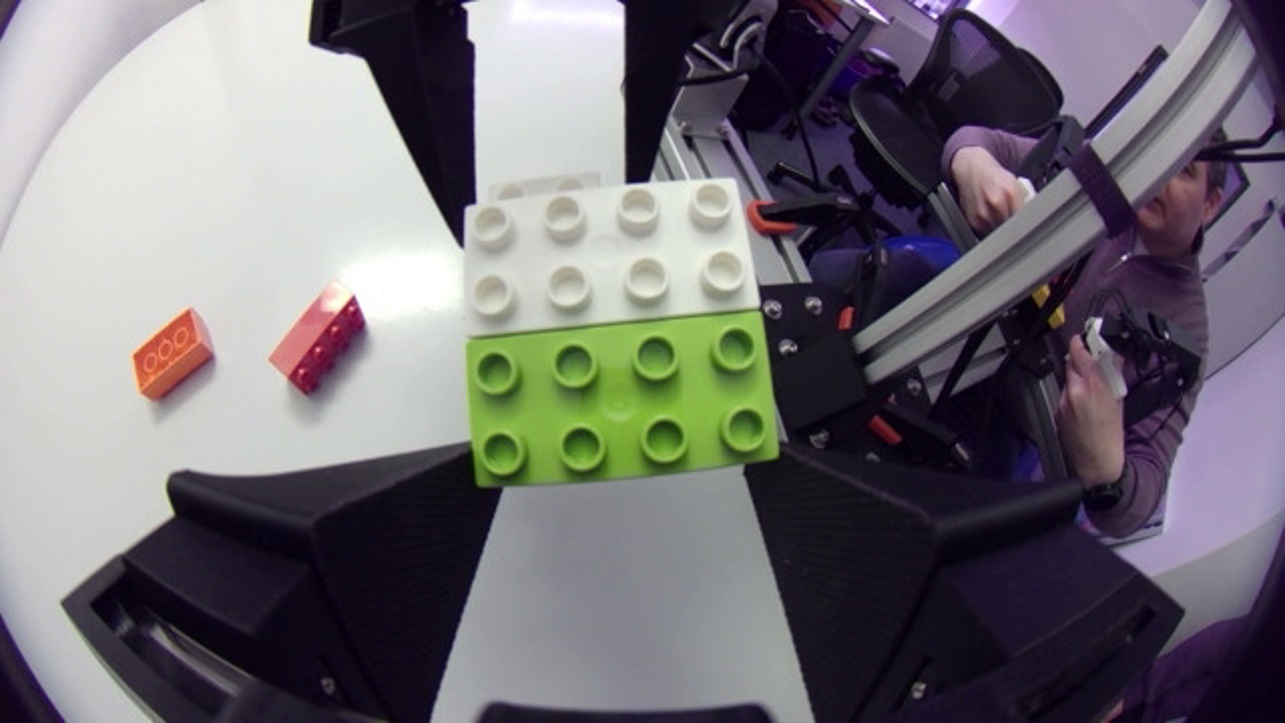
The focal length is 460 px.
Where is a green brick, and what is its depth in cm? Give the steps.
Pixel: (623, 400)
Opposite edges: (471, 416), (770, 385)
Apparent span = √((770 - 471)² + (416 - 385)²) = 301 px
Physical span ≈ 6.7 cm
Depth = focal length · physical span / apparent span = 460 · 6.7 / 301 = 10.2 cm
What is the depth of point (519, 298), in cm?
10.1
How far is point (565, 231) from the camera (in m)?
0.10
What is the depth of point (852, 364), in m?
0.23
